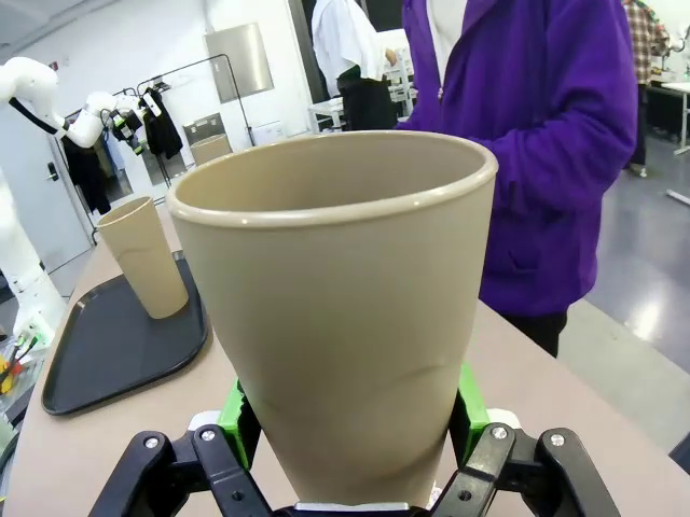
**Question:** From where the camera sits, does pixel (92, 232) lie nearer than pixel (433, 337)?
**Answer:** no

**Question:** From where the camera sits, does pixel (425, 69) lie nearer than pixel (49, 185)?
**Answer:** yes

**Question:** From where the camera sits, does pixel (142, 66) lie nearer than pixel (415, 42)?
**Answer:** no

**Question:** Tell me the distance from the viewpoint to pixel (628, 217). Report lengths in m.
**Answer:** About 2.16 metres.

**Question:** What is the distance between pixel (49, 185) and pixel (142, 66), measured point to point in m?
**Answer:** roughly 1.57 metres

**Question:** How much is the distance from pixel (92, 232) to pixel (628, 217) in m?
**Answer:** Close to 4.80 metres.

